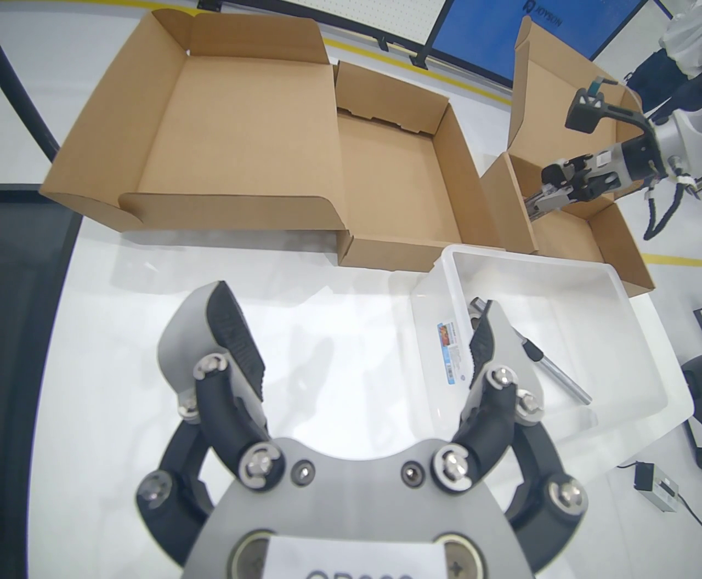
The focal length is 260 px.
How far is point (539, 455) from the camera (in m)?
0.07
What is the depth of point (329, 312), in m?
0.31
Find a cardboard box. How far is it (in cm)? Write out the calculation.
Pixel: (210, 123)
Edge pixels: (85, 105), (473, 164)
Apparent size = sqrt((473 - 85)**2 + (164 - 105)**2) = 392 px
Actual size ~ 47.9 cm
Depth = focal length * actual size / apparent size = 260 * 47.9 / 392 = 31.8 cm
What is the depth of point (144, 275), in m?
0.26
